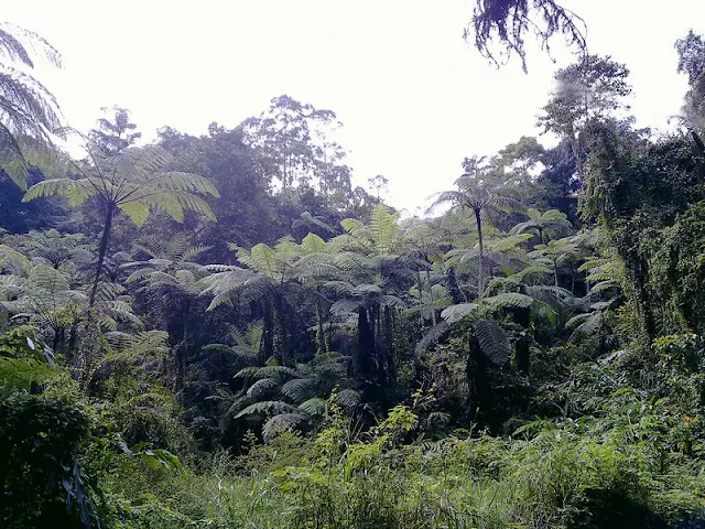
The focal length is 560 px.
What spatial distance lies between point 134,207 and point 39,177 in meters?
12.1

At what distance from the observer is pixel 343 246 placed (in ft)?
35.8

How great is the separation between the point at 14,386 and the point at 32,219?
652 inches

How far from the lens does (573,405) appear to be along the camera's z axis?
20.9 feet

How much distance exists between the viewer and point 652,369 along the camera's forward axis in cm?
632

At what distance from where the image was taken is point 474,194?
991cm

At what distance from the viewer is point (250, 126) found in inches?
853

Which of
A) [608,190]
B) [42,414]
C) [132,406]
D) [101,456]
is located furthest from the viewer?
[608,190]

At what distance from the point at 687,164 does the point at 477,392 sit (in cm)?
412

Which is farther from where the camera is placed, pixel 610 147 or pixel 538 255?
pixel 538 255

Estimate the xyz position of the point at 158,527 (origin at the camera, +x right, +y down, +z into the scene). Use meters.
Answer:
(-0.91, 1.22, 2.60)

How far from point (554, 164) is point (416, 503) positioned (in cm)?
1801

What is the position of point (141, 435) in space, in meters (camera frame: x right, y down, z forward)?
(-2.11, 1.72, 5.59)

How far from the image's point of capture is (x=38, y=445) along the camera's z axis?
1.96 m

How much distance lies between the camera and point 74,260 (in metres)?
12.9

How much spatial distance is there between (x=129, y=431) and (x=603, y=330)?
7.58m

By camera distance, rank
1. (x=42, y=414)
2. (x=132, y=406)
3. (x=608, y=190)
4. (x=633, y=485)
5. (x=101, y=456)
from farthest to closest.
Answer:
(x=608, y=190) → (x=132, y=406) → (x=633, y=485) → (x=101, y=456) → (x=42, y=414)

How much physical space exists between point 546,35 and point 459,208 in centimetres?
694

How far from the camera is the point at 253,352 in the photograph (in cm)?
1045

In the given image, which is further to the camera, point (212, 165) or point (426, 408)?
point (212, 165)

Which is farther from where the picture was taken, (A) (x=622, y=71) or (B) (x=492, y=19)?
(A) (x=622, y=71)

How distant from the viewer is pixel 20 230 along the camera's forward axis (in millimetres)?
16516

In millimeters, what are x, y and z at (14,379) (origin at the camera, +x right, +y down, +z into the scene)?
(-1395, 476, 2309)
